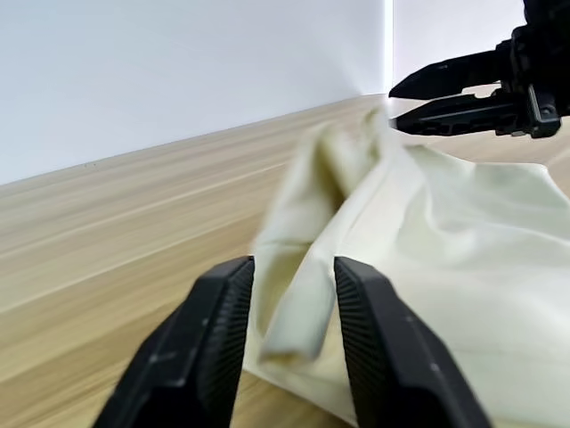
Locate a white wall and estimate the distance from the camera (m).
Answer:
[177,62], 0.499 m

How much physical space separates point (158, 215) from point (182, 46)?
38.0 centimetres

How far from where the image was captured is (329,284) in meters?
0.099

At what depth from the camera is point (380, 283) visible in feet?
0.240

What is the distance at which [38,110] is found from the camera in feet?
1.399

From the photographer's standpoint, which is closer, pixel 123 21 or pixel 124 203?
pixel 124 203

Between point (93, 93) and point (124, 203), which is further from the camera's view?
point (93, 93)

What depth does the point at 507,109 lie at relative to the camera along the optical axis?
18.1 centimetres

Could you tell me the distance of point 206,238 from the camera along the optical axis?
9.61 inches

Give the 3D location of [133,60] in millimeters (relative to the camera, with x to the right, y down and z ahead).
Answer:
(-269, -292, 464)

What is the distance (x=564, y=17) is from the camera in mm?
148

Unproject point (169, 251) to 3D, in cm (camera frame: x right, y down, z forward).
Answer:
(-10.4, 1.9, 23.3)

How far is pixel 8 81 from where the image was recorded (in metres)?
0.394

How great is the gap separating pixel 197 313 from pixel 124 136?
0.559 metres

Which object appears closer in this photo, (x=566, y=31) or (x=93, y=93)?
(x=566, y=31)

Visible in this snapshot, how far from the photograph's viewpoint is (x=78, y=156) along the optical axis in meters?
0.482

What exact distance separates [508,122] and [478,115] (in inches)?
0.83

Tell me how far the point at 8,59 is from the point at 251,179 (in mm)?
413

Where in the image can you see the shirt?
[463, 268]
